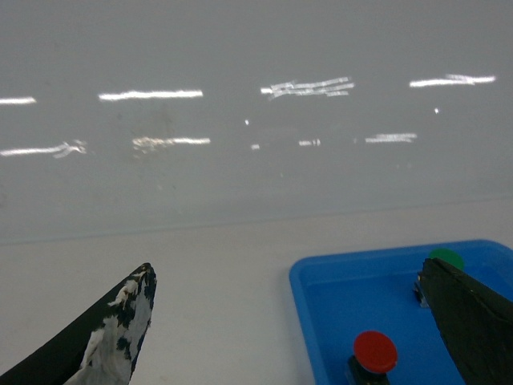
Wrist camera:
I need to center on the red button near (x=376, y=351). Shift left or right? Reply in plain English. Right, that's it.
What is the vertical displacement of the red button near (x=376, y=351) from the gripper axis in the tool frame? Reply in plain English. Moving 0.189m down aligns it.
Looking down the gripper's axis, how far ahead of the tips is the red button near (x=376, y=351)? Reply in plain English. Around 0.105m to go.
